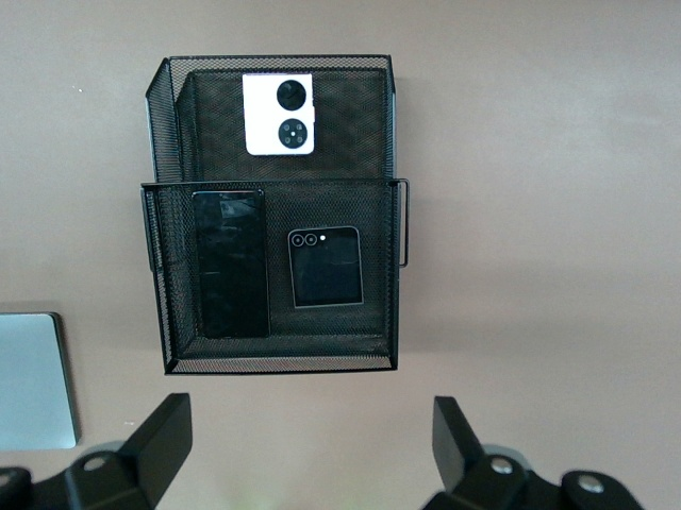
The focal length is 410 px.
I need to point straight at the phone at (228, 217). How much left/right, how much up/down? Reply in plain English.
=> Shift 10.2 cm to the left and 7.0 cm up.
From the camera, how far is the phone at (228, 217)? Reply in plain English.
=> It's 41.4 cm away.
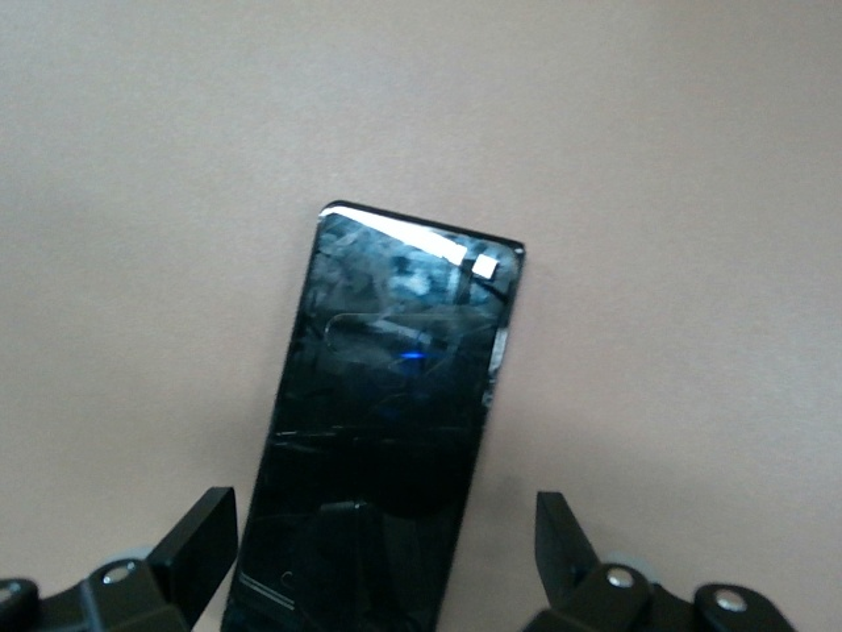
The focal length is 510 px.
I need to point straight at the phone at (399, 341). How much left/right, how much up/down? Reply in plain English.
=> Shift 0.2 cm to the right and 5.1 cm up.
From the camera, how far is the phone? Reply in plain English.
=> It's 17.2 cm away.
